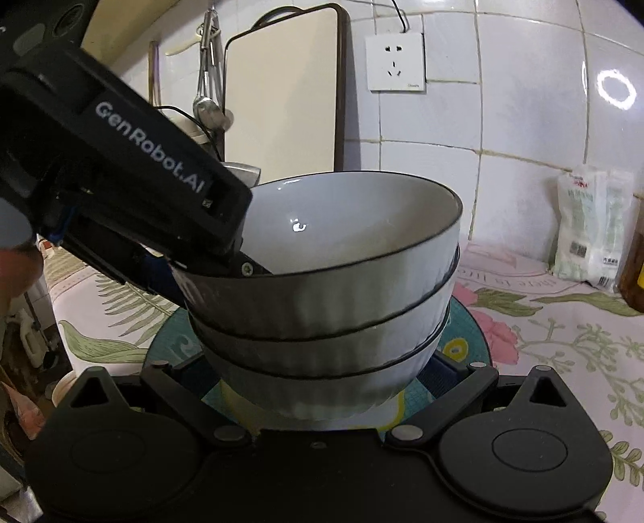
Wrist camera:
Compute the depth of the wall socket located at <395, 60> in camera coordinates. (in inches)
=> about 12.8 inches
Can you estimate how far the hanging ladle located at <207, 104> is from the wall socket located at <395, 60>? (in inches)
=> about 14.1 inches
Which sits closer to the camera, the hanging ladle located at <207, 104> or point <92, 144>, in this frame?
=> point <92, 144>
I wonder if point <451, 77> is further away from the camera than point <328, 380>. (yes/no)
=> yes
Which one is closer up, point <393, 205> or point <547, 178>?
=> point <393, 205>
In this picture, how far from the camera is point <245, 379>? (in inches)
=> about 3.5 inches
